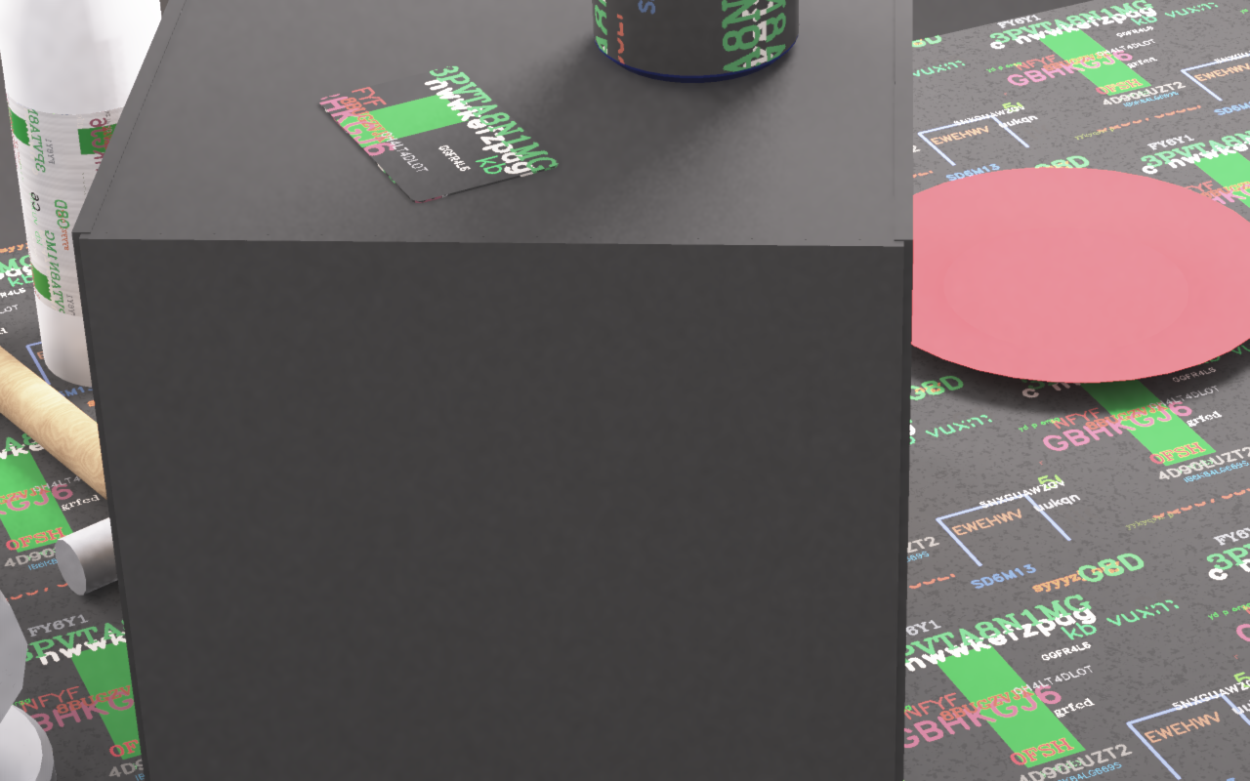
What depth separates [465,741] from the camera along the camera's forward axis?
121.3cm

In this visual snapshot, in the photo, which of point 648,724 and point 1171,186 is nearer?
point 648,724

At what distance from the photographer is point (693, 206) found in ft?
3.668

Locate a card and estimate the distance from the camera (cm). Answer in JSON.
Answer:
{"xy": [437, 134], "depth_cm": 116.5}

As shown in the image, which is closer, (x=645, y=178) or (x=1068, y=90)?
(x=645, y=178)

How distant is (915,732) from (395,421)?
13.86 inches

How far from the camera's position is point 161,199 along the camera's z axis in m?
1.133

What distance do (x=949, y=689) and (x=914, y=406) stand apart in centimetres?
22.2

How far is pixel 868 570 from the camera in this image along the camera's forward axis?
3.808 feet

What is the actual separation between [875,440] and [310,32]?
269 millimetres

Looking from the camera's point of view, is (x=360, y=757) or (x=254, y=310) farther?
(x=360, y=757)

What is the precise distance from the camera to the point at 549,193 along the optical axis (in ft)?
3.702

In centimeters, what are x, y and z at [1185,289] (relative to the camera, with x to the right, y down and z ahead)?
(28.0, -5.0, 169.1)

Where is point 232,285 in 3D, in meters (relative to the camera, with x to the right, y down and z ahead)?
(-0.129, -0.035, 1.117)

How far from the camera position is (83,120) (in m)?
1.571

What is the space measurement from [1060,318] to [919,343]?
0.082 m

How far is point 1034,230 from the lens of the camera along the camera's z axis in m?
1.745

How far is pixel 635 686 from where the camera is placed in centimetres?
119.4
